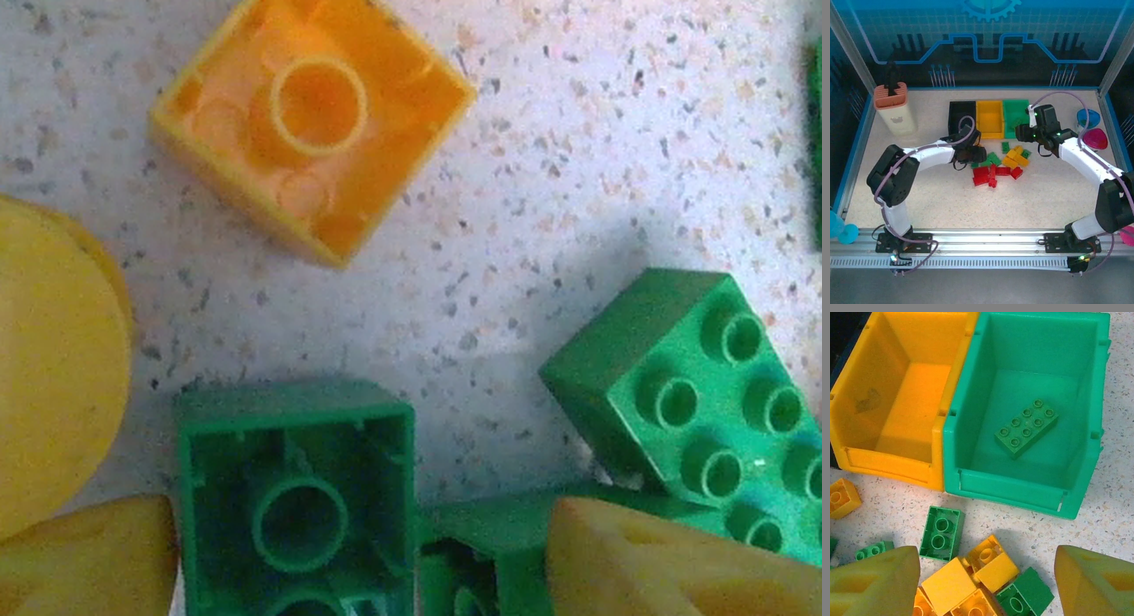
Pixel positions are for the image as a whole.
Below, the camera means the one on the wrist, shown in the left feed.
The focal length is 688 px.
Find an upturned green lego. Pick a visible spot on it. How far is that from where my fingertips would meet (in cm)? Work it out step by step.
Where the fingertips would meet: at (359, 534), depth ≈ 9.3 cm
Upturned green lego: at (298, 548), depth ≈ 9.5 cm
Forward = object depth - fingertip depth = 9.5 - 9.3 = 0.2 cm
Right of the fingertips ≈ -0.8 cm
Down from the fingertips ≈ 0.3 cm
Distance = √(forward² + right² + down²) = √(0.2² + (-0.8)² + 0.3²) = 0.9 cm
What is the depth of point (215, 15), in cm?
10.6
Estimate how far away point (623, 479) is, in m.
0.13
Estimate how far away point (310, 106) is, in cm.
9.6
